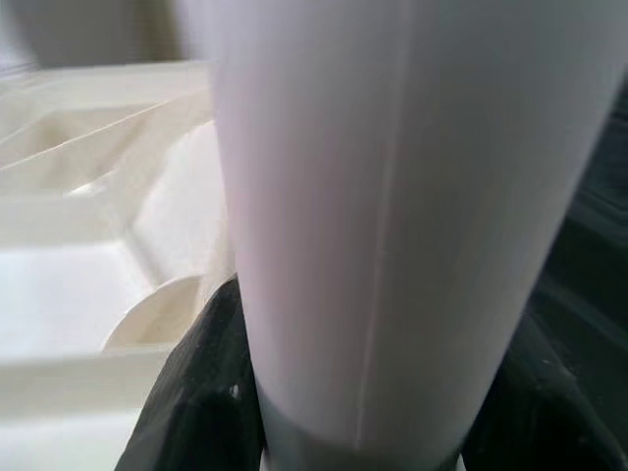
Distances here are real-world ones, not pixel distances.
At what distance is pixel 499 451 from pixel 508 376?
12 millimetres

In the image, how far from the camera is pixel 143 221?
10.06 inches

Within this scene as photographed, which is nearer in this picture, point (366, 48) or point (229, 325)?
point (366, 48)

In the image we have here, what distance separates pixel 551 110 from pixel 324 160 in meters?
0.027

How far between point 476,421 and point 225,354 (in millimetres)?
40

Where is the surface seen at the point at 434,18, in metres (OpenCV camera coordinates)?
(0.012, -0.022, 0.041)

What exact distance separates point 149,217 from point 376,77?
9.59 inches

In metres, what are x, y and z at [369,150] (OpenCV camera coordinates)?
(0.006, -0.009, 0.046)

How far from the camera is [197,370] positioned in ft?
0.191

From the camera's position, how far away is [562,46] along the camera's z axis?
1.66 inches

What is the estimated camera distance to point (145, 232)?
0.247m

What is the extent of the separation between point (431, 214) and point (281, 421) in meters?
0.039

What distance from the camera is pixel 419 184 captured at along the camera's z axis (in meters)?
0.048

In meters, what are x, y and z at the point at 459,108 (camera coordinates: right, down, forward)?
(0.016, -0.013, 0.044)

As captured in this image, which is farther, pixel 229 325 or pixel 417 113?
pixel 229 325

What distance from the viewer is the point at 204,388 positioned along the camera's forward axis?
2.21 inches

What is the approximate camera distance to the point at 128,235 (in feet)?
0.799

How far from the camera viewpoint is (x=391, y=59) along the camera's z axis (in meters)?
0.042

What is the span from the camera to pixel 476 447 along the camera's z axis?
6.1 centimetres
